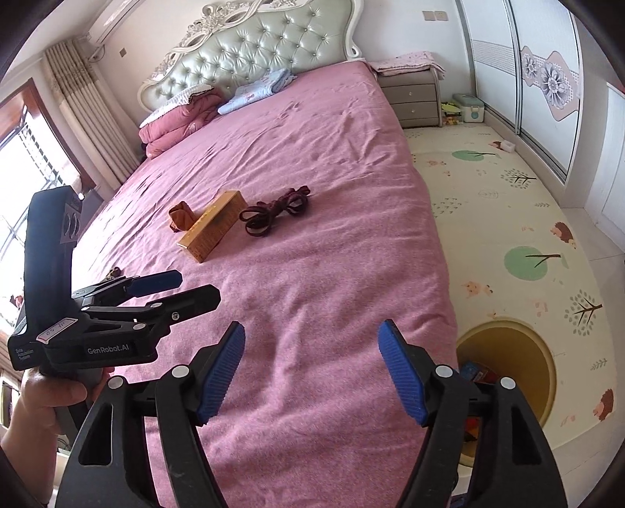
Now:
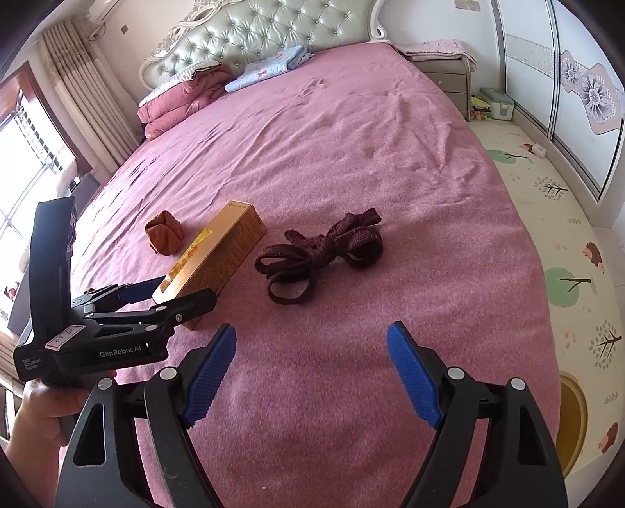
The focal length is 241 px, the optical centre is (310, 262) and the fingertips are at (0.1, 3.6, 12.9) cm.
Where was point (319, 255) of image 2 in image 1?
[272, 208]
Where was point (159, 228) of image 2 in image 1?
[179, 211]
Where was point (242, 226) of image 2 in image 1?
[233, 203]
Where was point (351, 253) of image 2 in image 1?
[290, 207]
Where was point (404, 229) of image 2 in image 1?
[323, 195]
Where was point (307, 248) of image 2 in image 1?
[267, 207]
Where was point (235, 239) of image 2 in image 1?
[229, 209]
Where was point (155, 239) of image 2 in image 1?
[176, 219]
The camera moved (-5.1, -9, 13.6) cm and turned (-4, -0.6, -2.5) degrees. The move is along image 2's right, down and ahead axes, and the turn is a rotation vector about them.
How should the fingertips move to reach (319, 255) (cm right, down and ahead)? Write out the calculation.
Same point in image 1: (272, 208)
Lens distortion: small
Corrected for the turn = (272, 208) rotated by (4, 0.6, 2.5) degrees = (277, 189)
Parallax in y = 189 - 255 = -66 px
Pixels from centre = 189 - 262 = -73 px
Depth = (focal length * move down - pixels from centre * move ahead) / parallax = (241 * (-9) - (-73) * 13.6) / (-66) = (-2169 - (-992.8)) / (-66) = -1176.2 / (-66) = 17.8 cm
Right of the camera = (x - centre x) * depth / focal length = (319 - 310) * 17.8 / 241 = 0.7 cm
Down from the camera = (y - centre y) * depth / focal length = (255 - 262) * 17.8 / 241 = -0.5 cm
Offset = (right, down, depth) - fingertips = (0.7, -0.5, 17.8) - (0.1, 3.6, 12.9) = (0.6, -4.1, 4.9) cm
Between the fingers? no
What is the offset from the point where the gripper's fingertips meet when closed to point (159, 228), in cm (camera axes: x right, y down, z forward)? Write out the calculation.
Same point in image 1: (179, 211)
Lens distortion: too large to triangulate
Estimated depth ≈ 25.2 cm
Right of the camera ≈ -18.6 cm
Down from the camera ≈ -4.3 cm
Offset = (right, down, depth) - fingertips = (-18.6, -4.3, 25.2) - (0.1, 3.6, 12.9) = (-18.7, -7.9, 12.3) cm
Between the fingers? no
